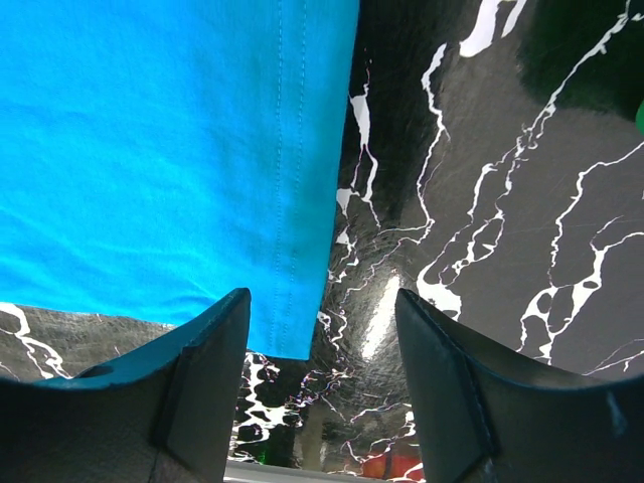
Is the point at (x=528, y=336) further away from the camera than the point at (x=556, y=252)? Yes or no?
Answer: Yes.
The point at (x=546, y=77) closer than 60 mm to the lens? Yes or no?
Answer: No.
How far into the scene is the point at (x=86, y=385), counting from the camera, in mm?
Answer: About 58 mm.
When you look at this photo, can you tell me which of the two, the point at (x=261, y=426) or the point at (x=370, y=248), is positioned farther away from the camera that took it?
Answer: It would be the point at (x=261, y=426).
